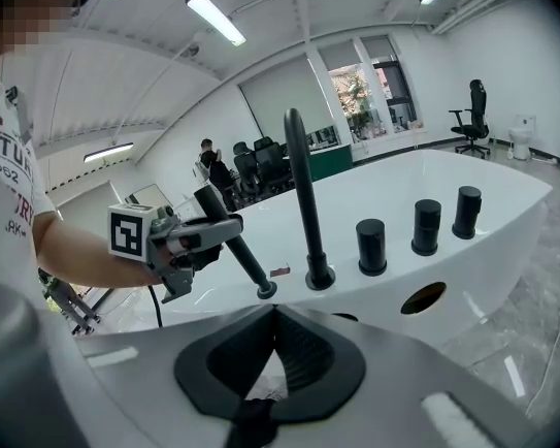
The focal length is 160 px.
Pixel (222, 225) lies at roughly 21.3 cm from the camera.
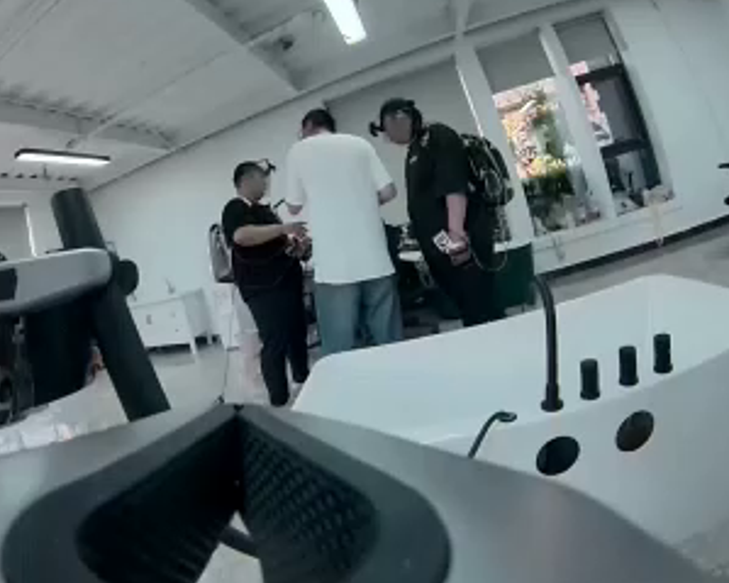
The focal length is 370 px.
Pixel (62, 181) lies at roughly 398.5 cm from the camera.
